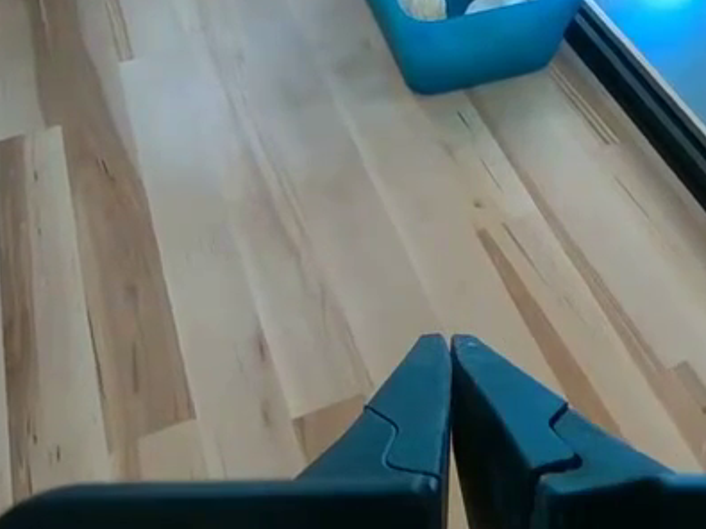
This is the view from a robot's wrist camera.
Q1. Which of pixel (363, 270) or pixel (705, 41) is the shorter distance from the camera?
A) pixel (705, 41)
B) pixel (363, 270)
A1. B) pixel (363, 270)

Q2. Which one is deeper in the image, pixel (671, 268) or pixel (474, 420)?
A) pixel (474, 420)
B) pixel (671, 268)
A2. B) pixel (671, 268)

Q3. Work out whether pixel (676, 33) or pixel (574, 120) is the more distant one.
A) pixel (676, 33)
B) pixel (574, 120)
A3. A) pixel (676, 33)

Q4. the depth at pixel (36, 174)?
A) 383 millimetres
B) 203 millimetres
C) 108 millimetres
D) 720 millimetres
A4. A) 383 millimetres

